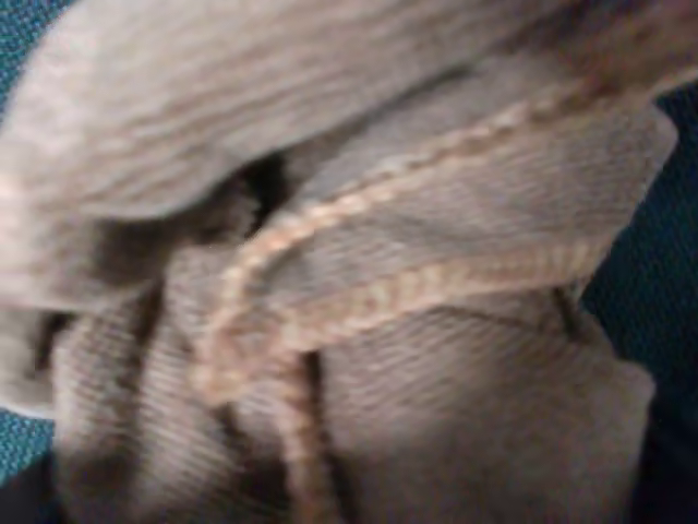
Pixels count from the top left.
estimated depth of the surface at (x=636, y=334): 13.1 centimeters
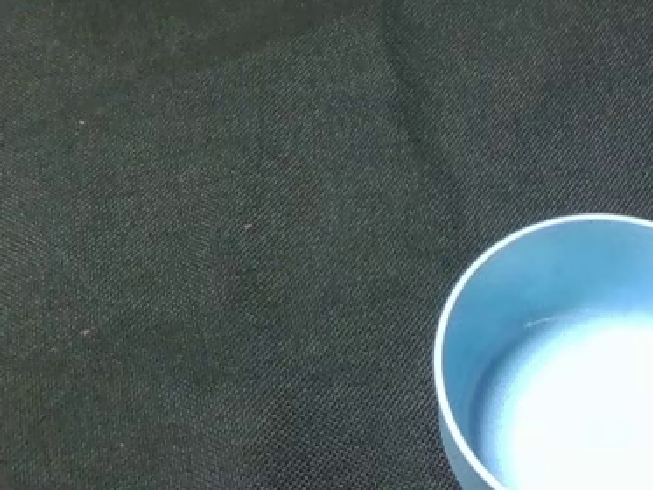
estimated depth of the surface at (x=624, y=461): 36.2 centimeters
